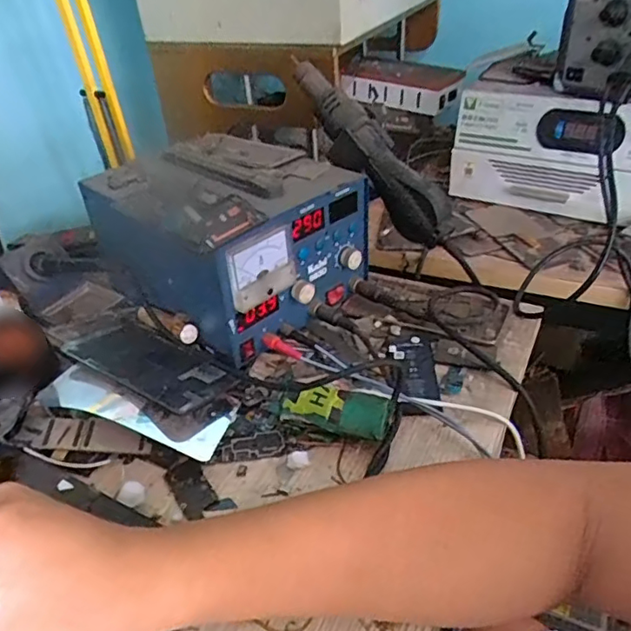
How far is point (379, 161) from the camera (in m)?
0.55
